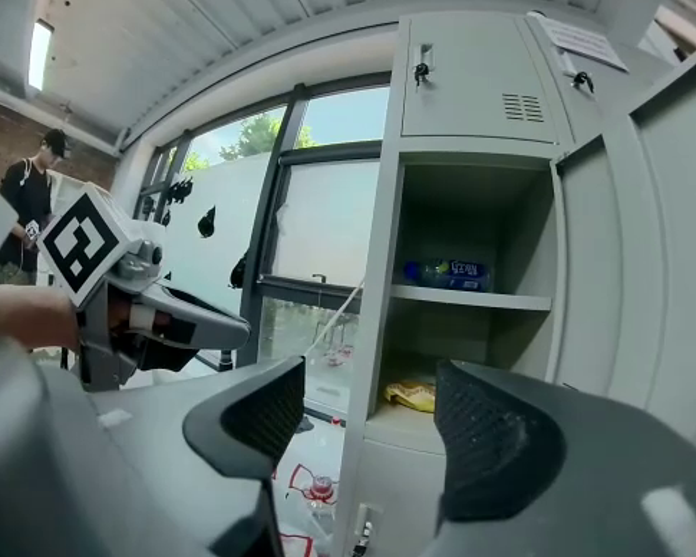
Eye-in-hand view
depth of the locker seen at (471, 81)
Tell me briefly.
=> Somewhere near 9.9in.
depth of the spot at (557, 299)
Tell me briefly.
=> Somewhere near 8.3in.
depth of the spot at (363, 352)
Tell me briefly.
=> Somewhere near 12.0in.
depth of the spot at (300, 138)
Tell me briefly.
=> Somewhere near 52.0in.
depth of the spot at (267, 142)
Tell me briefly.
=> Somewhere near 56.1in.
depth of the spot at (381, 72)
Tell me briefly.
=> Somewhere near 42.7in.
